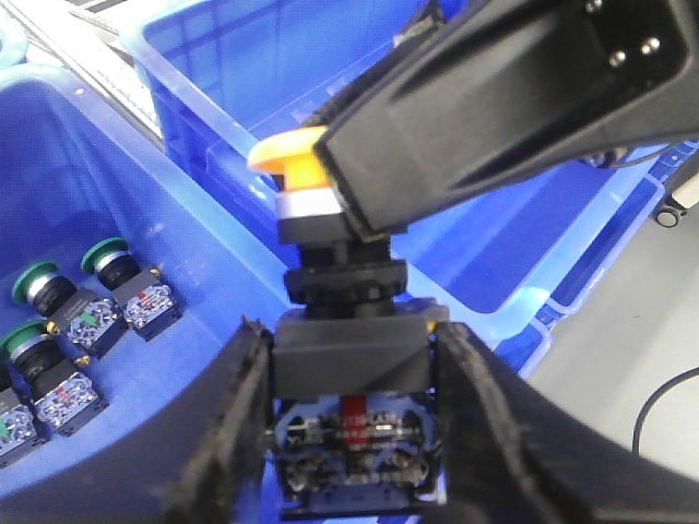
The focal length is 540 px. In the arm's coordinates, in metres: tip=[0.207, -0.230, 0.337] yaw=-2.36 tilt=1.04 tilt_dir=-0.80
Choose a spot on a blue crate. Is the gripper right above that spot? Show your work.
Blue crate: at (13, 37)
Going straight down, the gripper lands at: (348, 392)
Gap right in the image ≈ -0.209 m
Gap up in the image ≈ 0.266 m
Image right, in the arm's axes = (cos(yaw), sin(yaw)) = (cos(-2.36), sin(-2.36)) = (-0.710, -0.704)
Image up, in the arm's axes = (-sin(yaw), cos(yaw)) = (0.704, -0.710)
Move = gap right * image right + gap up * image up = -0.209 * (-0.710, -0.704) + 0.266 * (0.704, -0.710) = (0.336, -0.042) m
Goal = tip + move = (0.207, -0.230) + (0.336, -0.042) = (0.543, -0.272) m
Length of the move = sqrt(0.336^2 + (-0.042)^2) = 0.339 m
Lined up (within 0.02 m)? 0.339 >= 0.02, so no
